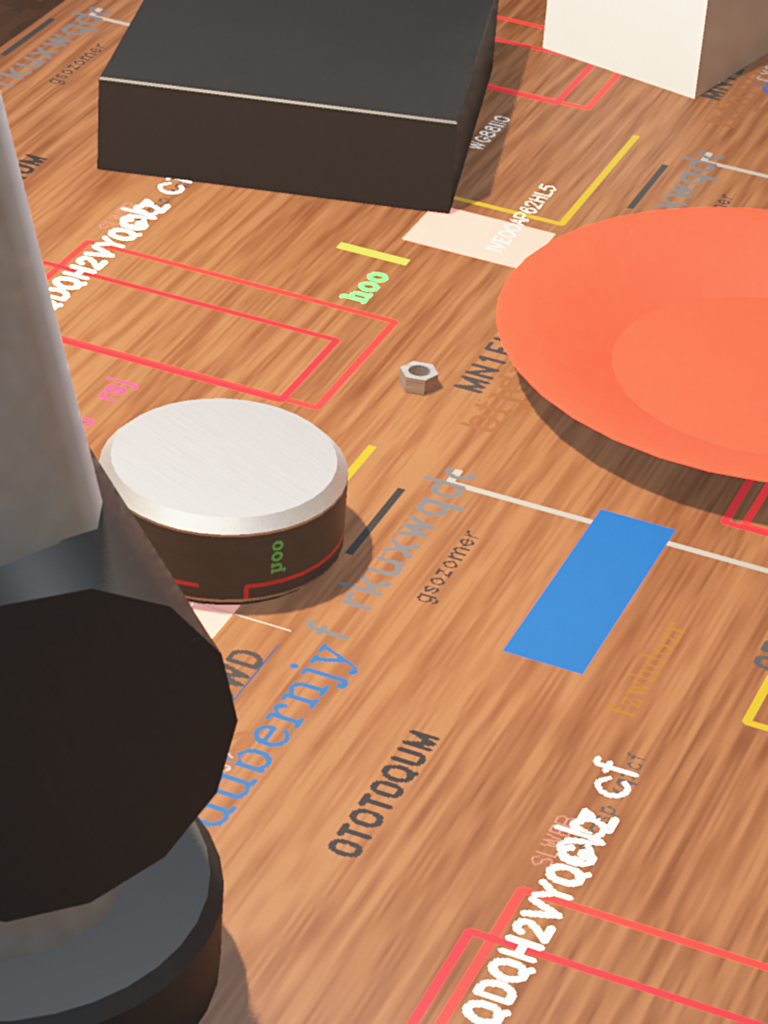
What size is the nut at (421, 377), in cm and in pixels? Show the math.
True size ≈ 1.4 cm
Opposite edges: (400, 376), (437, 379)
Apparent size = sqrt((437 - 400)^2 + (379 - 376)^2) = 37 px
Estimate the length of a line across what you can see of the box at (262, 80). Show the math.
True size ≈ 16.7 cm
Opposite edges: (109, 61), (480, 108)
Apparent size = sqrt((480 - 109)^2 + (108 - 61)^2) = 374 px
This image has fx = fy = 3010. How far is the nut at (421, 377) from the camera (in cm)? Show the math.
Depth = focal length * true size / apparent size = 3010 * 1.4 / 37 = 113.9 cm
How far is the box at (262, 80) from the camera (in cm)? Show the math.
Depth = focal length * true size / apparent size = 3010 * 16.7 / 374 = 134.4 cm
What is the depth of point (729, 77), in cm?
140.3
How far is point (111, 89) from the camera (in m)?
1.258
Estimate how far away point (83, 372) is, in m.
1.135
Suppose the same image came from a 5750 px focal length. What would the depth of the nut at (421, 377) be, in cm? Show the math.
Depth = focal length * true size / apparent size = 5750 * 1.4 / 37 = 217.6 cm
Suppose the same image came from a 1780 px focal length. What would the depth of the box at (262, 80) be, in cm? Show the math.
Depth = focal length * true size / apparent size = 1780 * 16.7 / 374 = 79.5 cm
